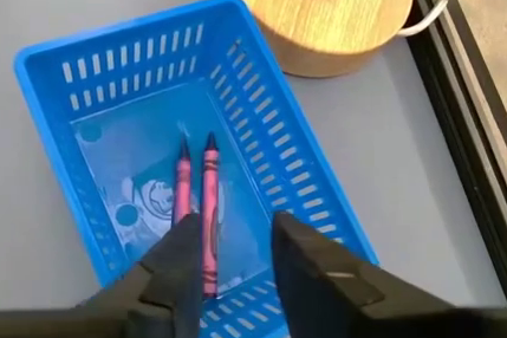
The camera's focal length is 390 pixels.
> From the end effector's own viewpoint, up or down to point at the blue tray @ 128,59?
up
> Along the tool's pointing axis, how far past the tip is the blue tray @ 128,59? Roughly is fine. Spell it out.
ten centimetres
> Tell me which way, left or right, the TCP should go for the blue tray @ 128,59.
left
